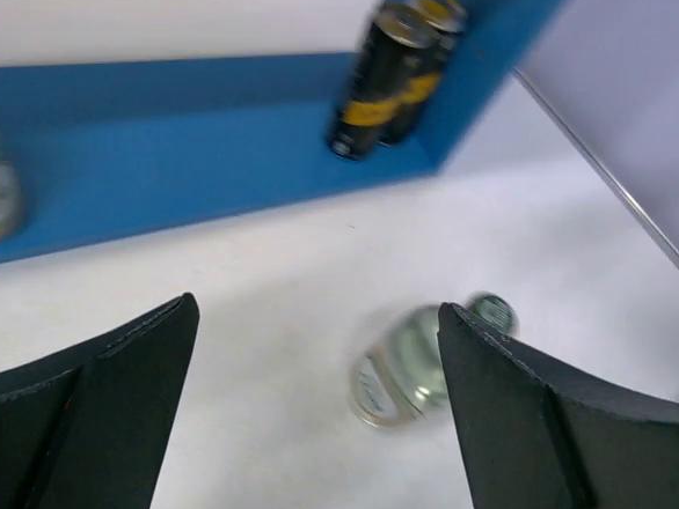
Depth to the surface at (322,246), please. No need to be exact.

~0.43 m

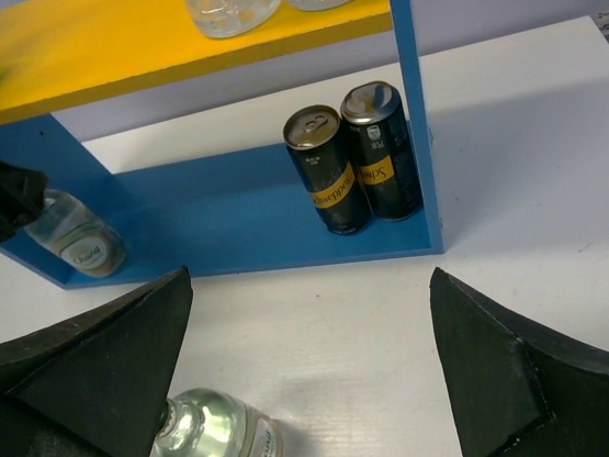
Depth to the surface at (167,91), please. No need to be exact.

~0.73 m

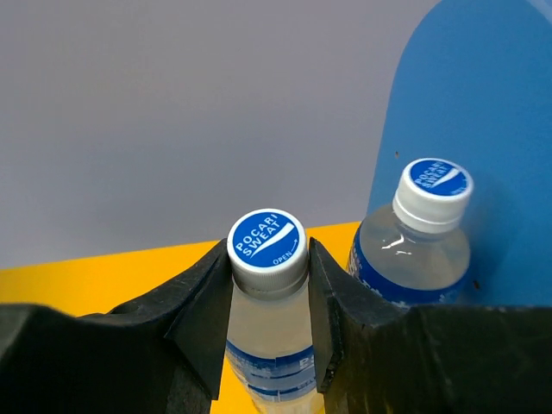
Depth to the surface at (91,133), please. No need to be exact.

~0.35 m

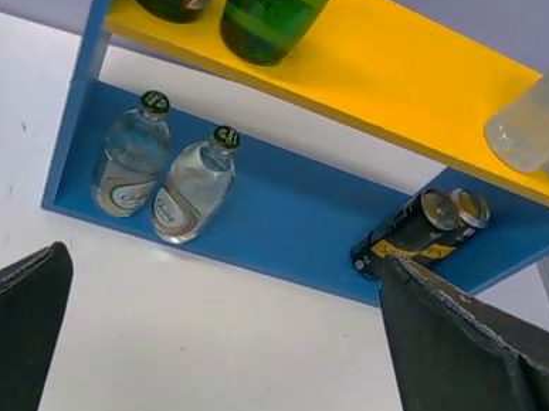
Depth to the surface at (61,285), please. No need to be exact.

~0.14 m

